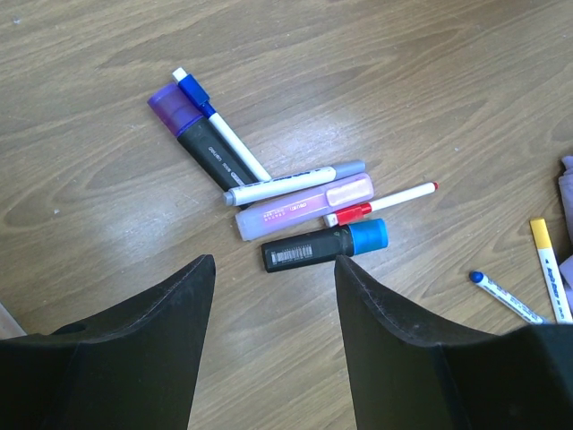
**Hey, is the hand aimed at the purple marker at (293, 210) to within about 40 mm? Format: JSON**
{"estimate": false}

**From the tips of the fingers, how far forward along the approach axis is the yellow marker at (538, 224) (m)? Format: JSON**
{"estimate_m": 0.138}

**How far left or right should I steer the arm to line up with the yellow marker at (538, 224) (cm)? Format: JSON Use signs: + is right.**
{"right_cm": 25.7}

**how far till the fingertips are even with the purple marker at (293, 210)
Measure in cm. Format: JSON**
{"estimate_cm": 10.3}

